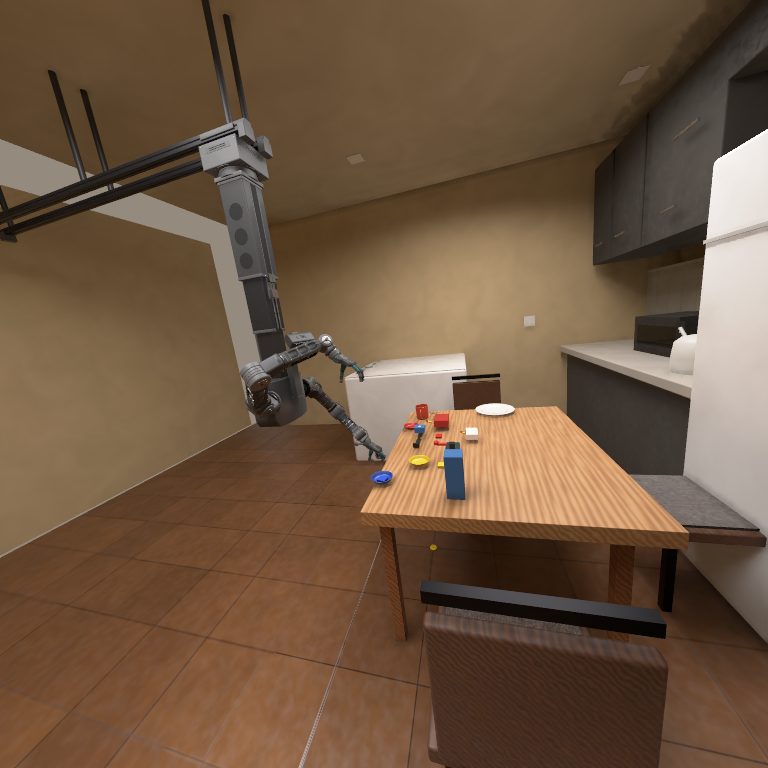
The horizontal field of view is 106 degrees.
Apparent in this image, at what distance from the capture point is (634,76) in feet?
6.939

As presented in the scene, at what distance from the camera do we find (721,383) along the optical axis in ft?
4.140

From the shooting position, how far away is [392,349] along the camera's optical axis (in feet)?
13.169

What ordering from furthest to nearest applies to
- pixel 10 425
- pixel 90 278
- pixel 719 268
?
pixel 90 278 > pixel 10 425 > pixel 719 268

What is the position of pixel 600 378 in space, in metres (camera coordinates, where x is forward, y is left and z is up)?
(2.607, -1.978, 0.050)

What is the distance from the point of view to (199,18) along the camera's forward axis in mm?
1394

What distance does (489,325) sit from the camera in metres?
3.622

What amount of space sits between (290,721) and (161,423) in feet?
11.751

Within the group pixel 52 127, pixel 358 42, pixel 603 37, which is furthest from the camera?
pixel 52 127

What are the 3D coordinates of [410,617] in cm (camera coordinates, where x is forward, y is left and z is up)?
(142.3, -13.2, -116.4)

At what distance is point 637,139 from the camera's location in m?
2.236

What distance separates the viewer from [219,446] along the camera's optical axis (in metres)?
4.171

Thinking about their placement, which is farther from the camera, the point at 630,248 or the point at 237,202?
the point at 630,248

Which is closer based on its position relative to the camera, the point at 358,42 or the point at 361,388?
the point at 358,42

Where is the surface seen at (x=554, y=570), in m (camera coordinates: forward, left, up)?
(1.576, -0.942, -1.030)

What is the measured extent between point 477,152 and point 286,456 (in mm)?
3925

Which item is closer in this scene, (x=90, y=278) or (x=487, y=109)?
(x=487, y=109)

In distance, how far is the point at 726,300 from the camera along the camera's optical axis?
1.212 meters

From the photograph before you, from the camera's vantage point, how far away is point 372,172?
9.810 feet

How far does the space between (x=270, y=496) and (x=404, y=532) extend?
1.383m

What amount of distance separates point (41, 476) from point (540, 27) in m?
5.007

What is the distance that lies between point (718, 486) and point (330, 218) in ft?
14.151

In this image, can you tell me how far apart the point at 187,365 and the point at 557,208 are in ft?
16.507
